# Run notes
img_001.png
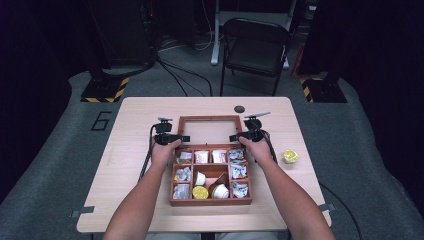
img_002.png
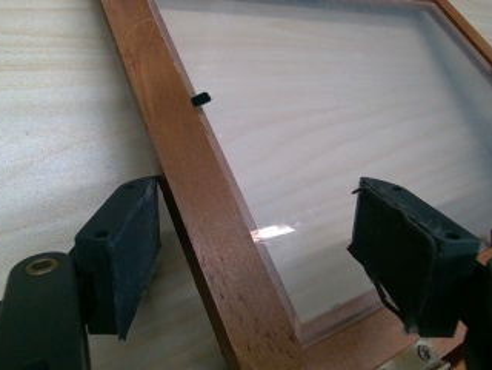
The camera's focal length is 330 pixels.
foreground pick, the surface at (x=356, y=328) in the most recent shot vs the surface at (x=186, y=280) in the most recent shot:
The surface at (x=356, y=328) in the most recent shot
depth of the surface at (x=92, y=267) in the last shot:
65 millimetres
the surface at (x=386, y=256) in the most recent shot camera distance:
84 millimetres
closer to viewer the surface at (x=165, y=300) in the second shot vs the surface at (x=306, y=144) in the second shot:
The surface at (x=165, y=300) in the second shot
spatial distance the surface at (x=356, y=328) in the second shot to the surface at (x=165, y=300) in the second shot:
63 millimetres
